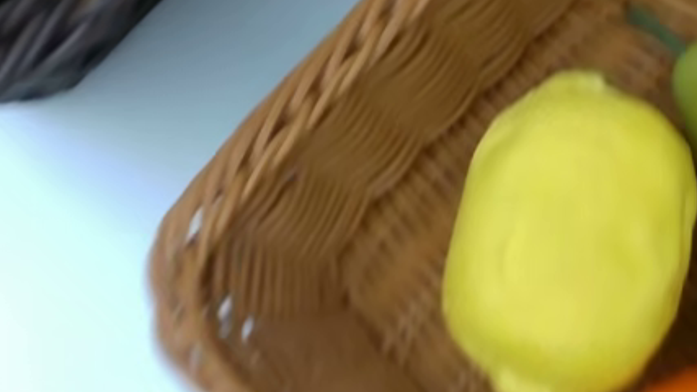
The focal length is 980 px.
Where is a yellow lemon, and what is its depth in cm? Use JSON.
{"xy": [568, 255], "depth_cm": 22.5}
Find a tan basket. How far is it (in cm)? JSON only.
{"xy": [301, 252], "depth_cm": 27.1}
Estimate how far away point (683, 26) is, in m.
0.281
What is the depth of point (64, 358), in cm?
31.1
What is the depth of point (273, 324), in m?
0.256
